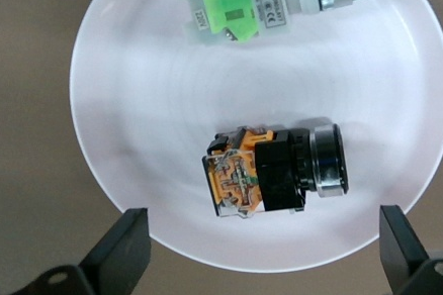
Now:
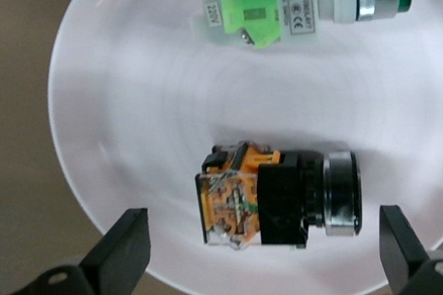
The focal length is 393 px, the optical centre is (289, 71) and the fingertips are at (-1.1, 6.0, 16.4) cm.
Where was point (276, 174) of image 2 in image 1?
[270, 149]
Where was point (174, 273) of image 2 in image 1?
[192, 246]
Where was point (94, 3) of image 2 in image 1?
[101, 22]
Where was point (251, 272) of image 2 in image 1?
[259, 237]
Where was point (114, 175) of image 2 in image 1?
[134, 168]
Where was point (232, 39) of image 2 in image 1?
[219, 38]
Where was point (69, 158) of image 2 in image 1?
[94, 158]
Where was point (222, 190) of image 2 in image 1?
[226, 168]
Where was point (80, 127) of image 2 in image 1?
[100, 130]
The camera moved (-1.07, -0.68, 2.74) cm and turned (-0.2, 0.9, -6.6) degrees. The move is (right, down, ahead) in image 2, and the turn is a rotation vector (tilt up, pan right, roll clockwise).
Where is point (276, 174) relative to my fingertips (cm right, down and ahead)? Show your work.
Same point in image 1: (270, 149)
Lens distortion: small
Without the rotation = (270, 149) rotated by (0.2, -0.9, 6.6) degrees = (255, 145)
Shift in y = 145 - 174 = -29 px
Pixels from centre = 145 - 71 = 74 px
Depth = (focal length · move down - pixels from centre · move ahead) / shift = (393 · (-0.68) - 74 · 2.74) / (-29) = (-267.24 - 202.76) / (-29) = -470 / (-29) = 16.2 cm
Right of the camera = (x - centre x) · depth / focal length = (276 - 289) · 16.2 / 393 = -0.5 cm
Down from the camera = (y - centre y) · depth / focal length = (174 - 71) · 16.2 / 393 = 4.2 cm
Offset = (right, down, depth) - fingertips = (-0.5, 4.2, 16.2) - (-1.1, 6.0, 16.4) = (0.6, -1.8, -0.2) cm
Between the fingers? maybe
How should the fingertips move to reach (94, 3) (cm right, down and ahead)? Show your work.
Same point in image 1: (101, 22)
Lens distortion: small
Without the rotation = (101, 22) rotated by (0.2, -0.9, 6.6) degrees = (100, -2)
Shift in x = 100 - 94 = 6 px, too small to triangulate
Depth by eye ≈ 15.5 cm
Right of the camera = (x - centre x) · depth / focal length = (94 - 289) · 15.5 / 393 = -7.7 cm
Down from the camera = (y - centre y) · depth / focal length = (3 - 71) · 15.5 / 393 = -2.7 cm
Offset = (right, down, depth) - fingertips = (-7.7, -2.7, 15.5) - (-1.1, 6.0, 16.4) = (-6.6, -8.7, -0.9) cm
Between the fingers? no
